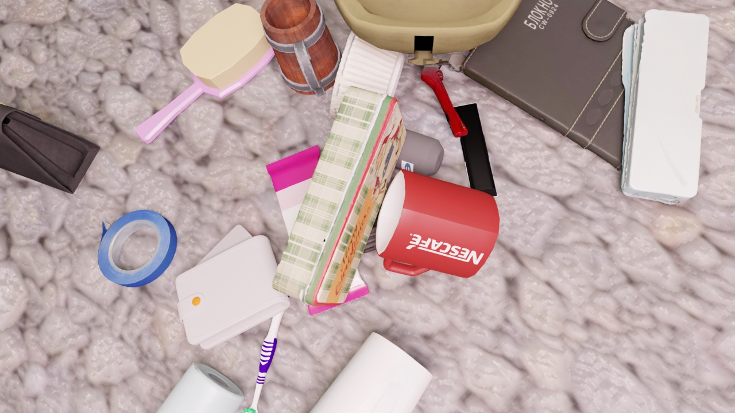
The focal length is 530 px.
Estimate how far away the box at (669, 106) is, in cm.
54.4
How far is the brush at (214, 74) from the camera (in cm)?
69.5
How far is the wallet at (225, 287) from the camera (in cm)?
58.2
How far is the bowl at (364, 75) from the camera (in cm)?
61.3
